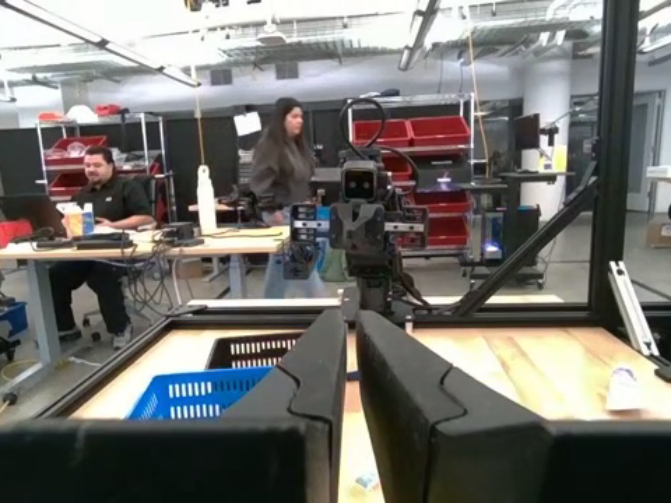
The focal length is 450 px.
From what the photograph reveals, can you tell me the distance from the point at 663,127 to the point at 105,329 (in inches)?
209.11

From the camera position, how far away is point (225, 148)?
153.36 inches

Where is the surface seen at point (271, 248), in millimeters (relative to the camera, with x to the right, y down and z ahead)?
(-275, -15, 1933)

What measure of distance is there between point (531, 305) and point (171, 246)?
165.9 cm

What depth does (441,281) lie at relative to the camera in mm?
3440

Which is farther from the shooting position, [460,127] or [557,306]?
[460,127]

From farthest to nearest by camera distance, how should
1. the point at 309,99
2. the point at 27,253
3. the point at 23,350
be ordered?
the point at 309,99
the point at 23,350
the point at 27,253

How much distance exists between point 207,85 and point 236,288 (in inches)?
118.88

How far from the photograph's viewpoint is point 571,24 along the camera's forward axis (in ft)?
14.125

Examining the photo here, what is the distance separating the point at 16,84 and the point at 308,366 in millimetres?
5651

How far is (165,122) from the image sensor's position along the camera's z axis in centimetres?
390.6

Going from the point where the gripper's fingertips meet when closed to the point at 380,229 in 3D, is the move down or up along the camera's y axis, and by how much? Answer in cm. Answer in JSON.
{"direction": "up", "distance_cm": 4.8}

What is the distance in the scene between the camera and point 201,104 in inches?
179.65

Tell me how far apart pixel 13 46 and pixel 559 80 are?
499.3 centimetres

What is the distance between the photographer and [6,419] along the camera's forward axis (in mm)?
2110

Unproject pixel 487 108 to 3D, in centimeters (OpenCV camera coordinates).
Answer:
(141.7, -134.5, 433.8)

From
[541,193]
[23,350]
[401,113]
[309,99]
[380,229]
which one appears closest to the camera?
[380,229]

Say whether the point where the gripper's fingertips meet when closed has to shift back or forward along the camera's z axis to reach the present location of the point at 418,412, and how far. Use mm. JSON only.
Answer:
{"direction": "back", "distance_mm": 46}

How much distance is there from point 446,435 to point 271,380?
28 millimetres

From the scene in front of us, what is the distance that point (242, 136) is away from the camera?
390.8 cm

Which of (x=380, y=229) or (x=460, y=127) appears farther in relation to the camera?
(x=460, y=127)

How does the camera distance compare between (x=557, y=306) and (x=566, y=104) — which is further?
(x=566, y=104)

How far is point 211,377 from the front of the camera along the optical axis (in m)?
0.488

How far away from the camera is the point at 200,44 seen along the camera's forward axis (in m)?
4.314

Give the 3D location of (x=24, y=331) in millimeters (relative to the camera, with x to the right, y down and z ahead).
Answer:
(-2179, 563, 3022)

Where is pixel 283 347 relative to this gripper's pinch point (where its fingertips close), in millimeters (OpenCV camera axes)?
(-75, 109, 498)

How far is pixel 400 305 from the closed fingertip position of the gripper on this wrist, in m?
0.692
